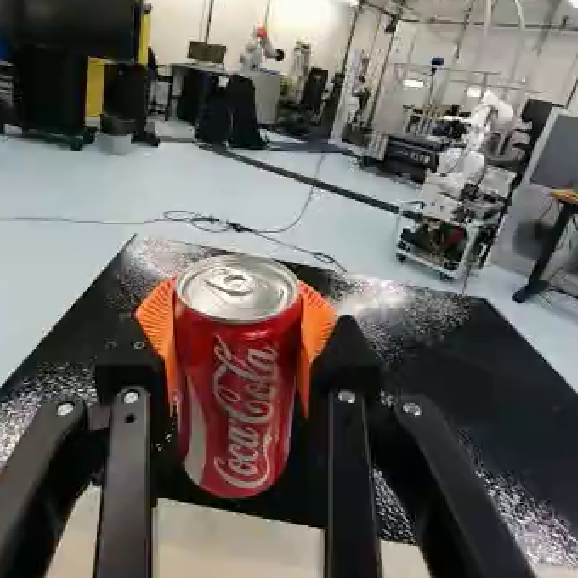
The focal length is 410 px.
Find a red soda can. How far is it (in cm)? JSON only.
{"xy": [238, 391], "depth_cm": 17.3}
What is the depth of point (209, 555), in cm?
19.7
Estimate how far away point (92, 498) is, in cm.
21.9
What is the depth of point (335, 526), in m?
0.092
